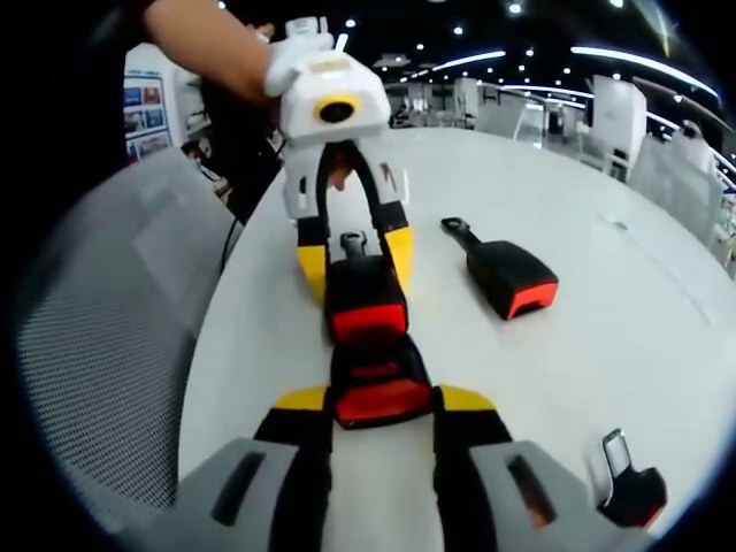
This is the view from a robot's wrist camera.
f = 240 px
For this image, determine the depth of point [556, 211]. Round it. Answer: Approximately 12 inches
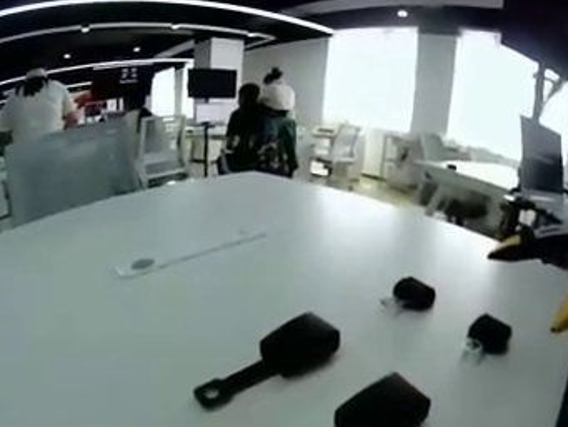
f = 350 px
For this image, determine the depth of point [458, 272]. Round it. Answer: Approximately 22 inches
